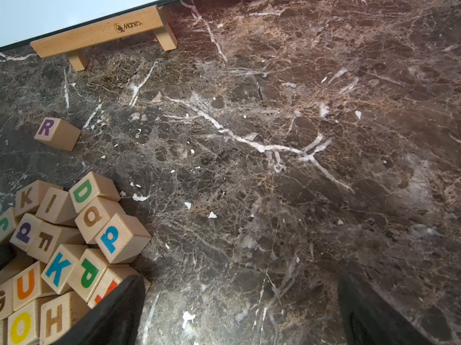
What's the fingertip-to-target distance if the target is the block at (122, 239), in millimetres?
Distance is 138mm.
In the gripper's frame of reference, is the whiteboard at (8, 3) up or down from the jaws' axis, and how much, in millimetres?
Move 131mm up.
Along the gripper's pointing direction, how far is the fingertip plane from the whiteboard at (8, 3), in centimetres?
Estimated 26.3cm.
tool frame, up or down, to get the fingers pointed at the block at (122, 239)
Move the gripper down.
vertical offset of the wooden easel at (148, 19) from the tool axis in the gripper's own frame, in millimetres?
It's 112mm up in the gripper's frame.
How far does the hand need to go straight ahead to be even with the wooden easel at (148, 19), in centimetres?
Around 23.2cm forward.
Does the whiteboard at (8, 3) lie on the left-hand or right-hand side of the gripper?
Left, as far as I can tell.
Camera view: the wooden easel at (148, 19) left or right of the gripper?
Left, as far as I can tell.
